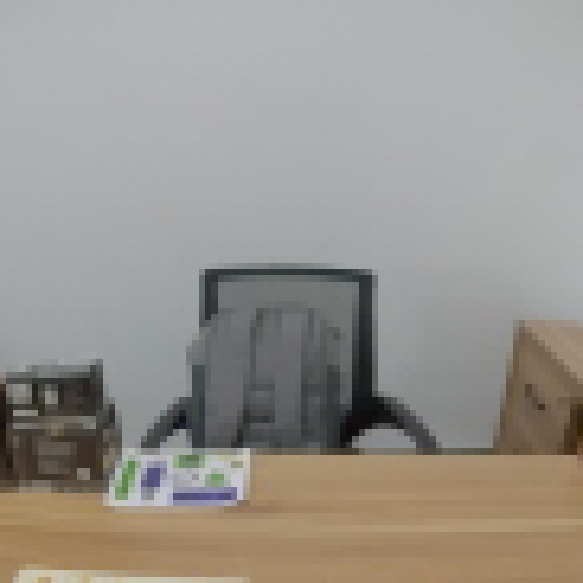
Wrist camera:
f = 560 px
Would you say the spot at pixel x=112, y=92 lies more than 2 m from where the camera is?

Nope.

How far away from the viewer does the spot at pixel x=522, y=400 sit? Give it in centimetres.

Roughly 140.3 cm.

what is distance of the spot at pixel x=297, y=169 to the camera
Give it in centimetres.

Roughly 174.9 cm.

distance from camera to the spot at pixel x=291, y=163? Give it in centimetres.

Roughly 174.5 cm.

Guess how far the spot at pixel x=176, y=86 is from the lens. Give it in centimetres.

Roughly 168.4 cm.

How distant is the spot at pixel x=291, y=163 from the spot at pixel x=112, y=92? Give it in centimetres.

Roughly 65.6 cm.

